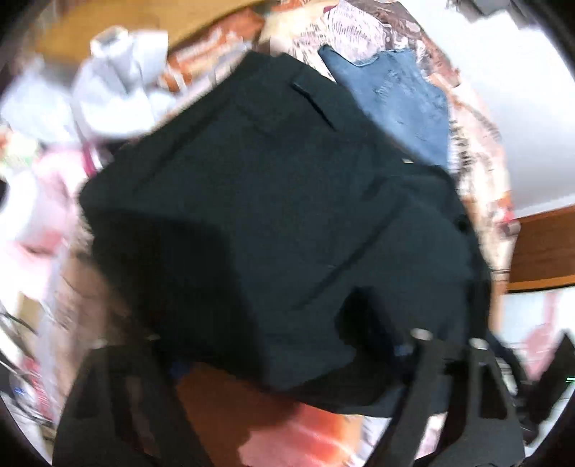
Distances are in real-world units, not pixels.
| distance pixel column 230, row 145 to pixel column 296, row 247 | 0.061 meters |
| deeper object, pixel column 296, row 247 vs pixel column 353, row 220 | Pixel column 353, row 220 |
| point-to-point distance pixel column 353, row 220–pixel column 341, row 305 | 0.054 meters |
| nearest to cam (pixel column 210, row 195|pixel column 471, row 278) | Pixel column 210, row 195 |
